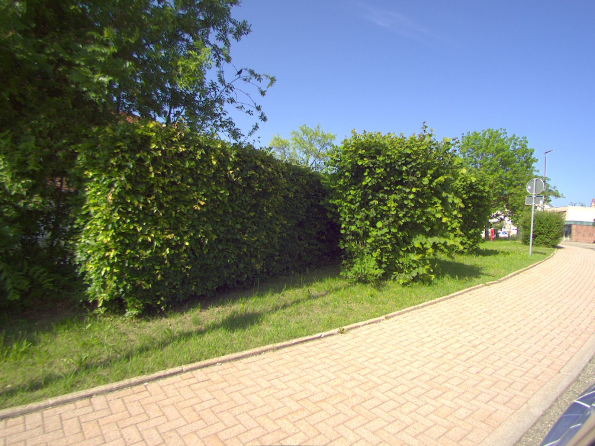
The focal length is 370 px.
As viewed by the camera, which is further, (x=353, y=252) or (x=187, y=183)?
(x=353, y=252)

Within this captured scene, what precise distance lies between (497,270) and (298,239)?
556 centimetres

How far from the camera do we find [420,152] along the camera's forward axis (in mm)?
6981

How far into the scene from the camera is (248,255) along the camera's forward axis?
6.06 meters

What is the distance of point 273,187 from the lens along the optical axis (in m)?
6.39

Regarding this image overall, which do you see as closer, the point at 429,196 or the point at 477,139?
the point at 429,196

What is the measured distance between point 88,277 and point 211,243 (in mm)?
1606

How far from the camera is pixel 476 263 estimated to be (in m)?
11.2

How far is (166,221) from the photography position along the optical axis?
472 cm

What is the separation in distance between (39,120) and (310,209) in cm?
515

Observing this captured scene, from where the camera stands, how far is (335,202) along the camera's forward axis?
744 centimetres

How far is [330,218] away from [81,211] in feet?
18.5

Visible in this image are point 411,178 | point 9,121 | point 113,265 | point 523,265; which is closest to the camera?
point 113,265

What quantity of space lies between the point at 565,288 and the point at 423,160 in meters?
4.62

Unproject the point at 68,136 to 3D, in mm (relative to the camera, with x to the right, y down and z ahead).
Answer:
(-3024, -1090, 4788)

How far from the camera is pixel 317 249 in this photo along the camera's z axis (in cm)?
944

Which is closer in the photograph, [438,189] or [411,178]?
[411,178]

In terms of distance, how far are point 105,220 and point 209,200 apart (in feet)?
4.56

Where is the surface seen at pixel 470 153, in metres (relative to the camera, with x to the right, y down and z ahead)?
(17.87, -6.92, 38.35)

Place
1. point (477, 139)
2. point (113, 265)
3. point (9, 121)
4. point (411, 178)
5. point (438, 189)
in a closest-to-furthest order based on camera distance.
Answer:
point (113, 265)
point (9, 121)
point (411, 178)
point (438, 189)
point (477, 139)

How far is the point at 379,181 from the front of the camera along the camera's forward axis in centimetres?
718

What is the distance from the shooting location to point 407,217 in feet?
23.5

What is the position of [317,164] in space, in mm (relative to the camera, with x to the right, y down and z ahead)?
(419, -1180, 7766)
